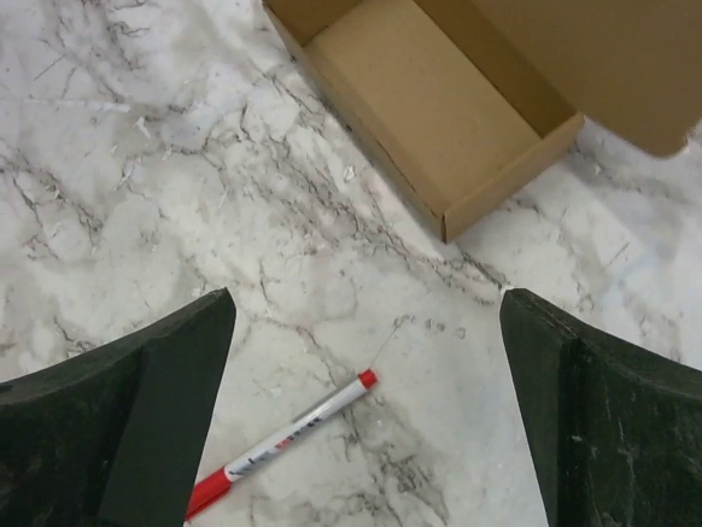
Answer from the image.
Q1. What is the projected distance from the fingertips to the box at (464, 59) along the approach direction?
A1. ~20.8 cm.

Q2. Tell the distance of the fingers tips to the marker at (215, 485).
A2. ~19.0 cm.

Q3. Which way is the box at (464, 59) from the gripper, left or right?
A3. Right.

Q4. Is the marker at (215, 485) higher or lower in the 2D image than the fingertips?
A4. Lower.

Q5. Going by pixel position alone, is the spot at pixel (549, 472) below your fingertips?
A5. Yes.

